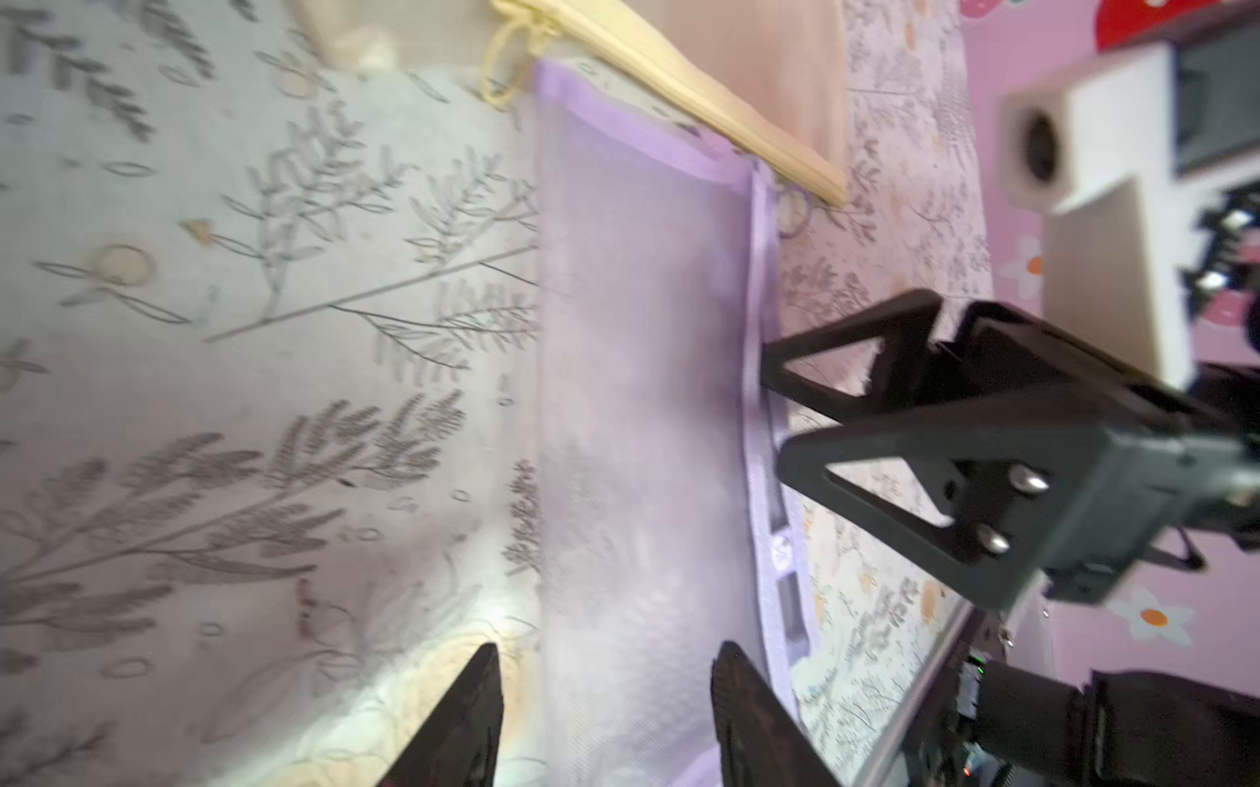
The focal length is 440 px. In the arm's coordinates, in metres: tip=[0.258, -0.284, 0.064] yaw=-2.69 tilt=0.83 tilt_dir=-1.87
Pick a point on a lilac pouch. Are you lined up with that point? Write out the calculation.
Lilac pouch: pixel (671, 542)
Going straight down, the gripper lands at: (514, 596)
Offset right in the image ≈ 0.066 m
Offset up in the image ≈ 0.008 m
Image right, in the arm's axes = (cos(yaw), sin(yaw)) = (cos(-2.69), sin(-2.69)) = (-0.900, -0.436)
Image up, in the arm's axes = (-sin(yaw), cos(yaw)) = (0.436, -0.900)
Move = offset right × image right + offset up × image up = 0.066 × (-0.900, -0.436) + 0.008 × (0.436, -0.900) = (-0.056, -0.036) m
Goal = tip + move = (0.258, -0.284) + (-0.056, -0.036) = (0.202, -0.320) m
Length of the move = √((-0.056)² + (-0.036)²) = 0.067 m
Lined up (within 0.02 m)? 0.067 ≥ 0.02, so no
